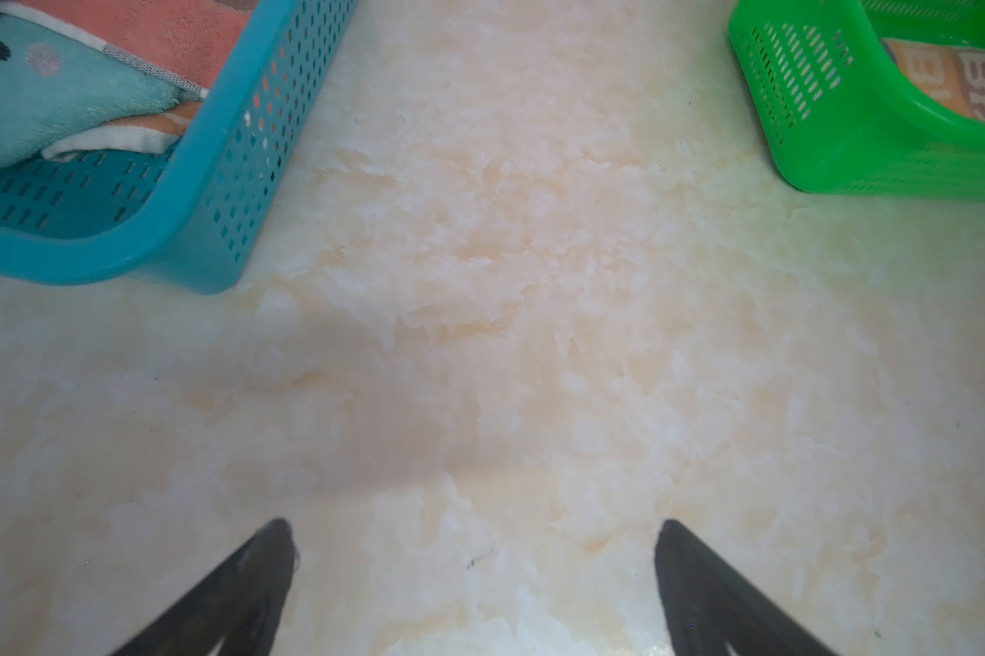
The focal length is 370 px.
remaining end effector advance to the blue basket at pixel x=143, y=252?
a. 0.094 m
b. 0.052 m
b. 0.052 m
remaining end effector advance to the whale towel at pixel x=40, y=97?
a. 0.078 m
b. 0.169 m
b. 0.169 m
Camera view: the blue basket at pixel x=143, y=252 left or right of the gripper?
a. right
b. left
b. left
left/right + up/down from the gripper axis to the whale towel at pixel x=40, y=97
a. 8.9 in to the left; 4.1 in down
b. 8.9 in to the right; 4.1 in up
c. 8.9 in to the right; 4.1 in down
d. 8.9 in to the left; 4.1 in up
d. 8.9 in to the left; 4.1 in up
